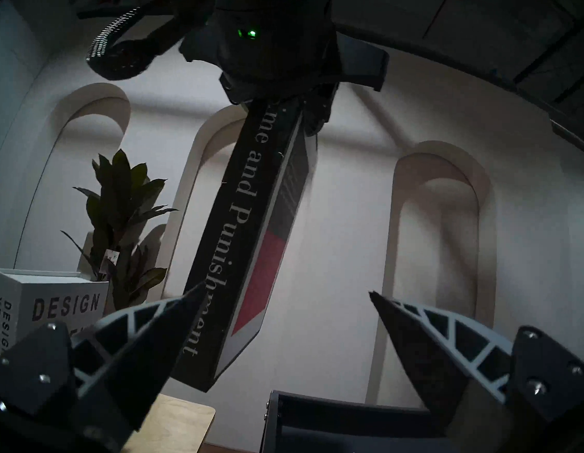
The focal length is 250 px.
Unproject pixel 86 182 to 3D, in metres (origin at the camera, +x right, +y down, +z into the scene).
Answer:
(-1.492, -0.320, 1.638)

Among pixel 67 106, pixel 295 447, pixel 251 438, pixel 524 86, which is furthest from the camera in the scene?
pixel 524 86

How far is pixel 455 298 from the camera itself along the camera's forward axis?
1609mm

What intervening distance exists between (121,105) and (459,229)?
8.998ft

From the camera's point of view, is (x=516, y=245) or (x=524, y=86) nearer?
(x=516, y=245)

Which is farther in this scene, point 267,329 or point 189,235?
point 189,235

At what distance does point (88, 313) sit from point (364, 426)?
0.44 meters

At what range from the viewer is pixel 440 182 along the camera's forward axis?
1.80 metres

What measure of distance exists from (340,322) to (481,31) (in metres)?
4.25

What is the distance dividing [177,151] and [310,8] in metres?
1.63

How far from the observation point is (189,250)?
1590 millimetres

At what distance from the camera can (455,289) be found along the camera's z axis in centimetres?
162.2

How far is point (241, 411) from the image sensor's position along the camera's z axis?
4.557ft

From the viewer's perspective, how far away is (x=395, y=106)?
170.4cm

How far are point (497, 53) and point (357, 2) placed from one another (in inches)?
86.50

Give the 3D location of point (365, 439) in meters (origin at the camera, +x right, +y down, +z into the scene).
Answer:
(0.121, 0.351, 0.364)

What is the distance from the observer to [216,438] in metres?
1.34

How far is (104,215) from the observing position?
1168 mm

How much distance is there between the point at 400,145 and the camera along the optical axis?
5.354ft

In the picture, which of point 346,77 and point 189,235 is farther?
point 189,235

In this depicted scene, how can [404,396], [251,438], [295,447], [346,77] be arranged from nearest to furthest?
[346,77], [295,447], [251,438], [404,396]

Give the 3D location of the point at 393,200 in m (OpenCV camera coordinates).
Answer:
(0.718, -0.183, 1.750)

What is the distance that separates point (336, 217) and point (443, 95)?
1.34 metres
